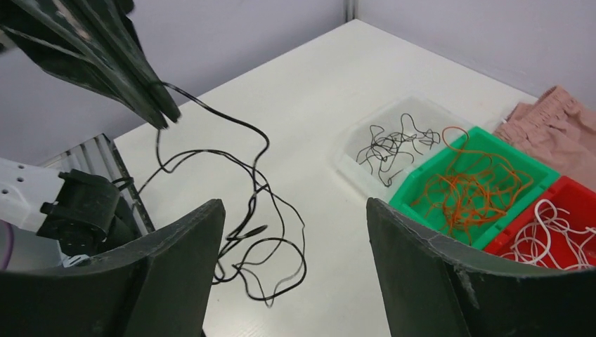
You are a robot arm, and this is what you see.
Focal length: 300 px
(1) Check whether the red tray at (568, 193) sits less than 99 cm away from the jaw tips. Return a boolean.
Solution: True
